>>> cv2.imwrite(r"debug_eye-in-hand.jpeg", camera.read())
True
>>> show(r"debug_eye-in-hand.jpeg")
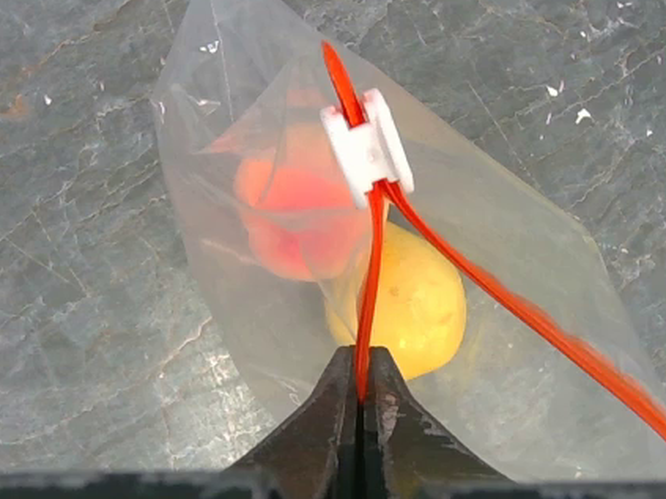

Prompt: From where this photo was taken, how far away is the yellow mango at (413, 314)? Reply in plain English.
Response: 30.5 centimeters or so.

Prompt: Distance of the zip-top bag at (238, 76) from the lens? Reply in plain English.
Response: It's about 38.8 centimeters away.

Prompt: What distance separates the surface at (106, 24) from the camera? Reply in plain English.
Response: The camera is 38.2 centimeters from the surface at (106, 24).

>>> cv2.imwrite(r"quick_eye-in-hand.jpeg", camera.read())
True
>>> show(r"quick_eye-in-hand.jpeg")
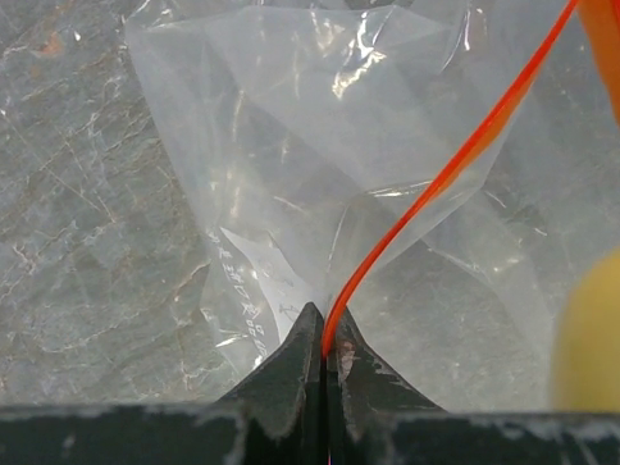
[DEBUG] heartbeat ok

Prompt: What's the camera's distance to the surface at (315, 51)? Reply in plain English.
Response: The surface at (315, 51) sits about 30.1 centimeters away.

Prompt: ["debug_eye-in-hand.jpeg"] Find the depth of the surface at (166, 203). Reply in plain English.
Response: It's about 38.1 centimeters away.

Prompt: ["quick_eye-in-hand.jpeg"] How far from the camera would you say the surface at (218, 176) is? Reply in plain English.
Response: Estimated at 31.4 centimeters.

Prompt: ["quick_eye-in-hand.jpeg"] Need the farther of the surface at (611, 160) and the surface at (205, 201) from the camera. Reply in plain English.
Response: The surface at (205, 201) is further.

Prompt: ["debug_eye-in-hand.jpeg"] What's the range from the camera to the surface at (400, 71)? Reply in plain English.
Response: The camera is 38.6 centimeters from the surface at (400, 71).

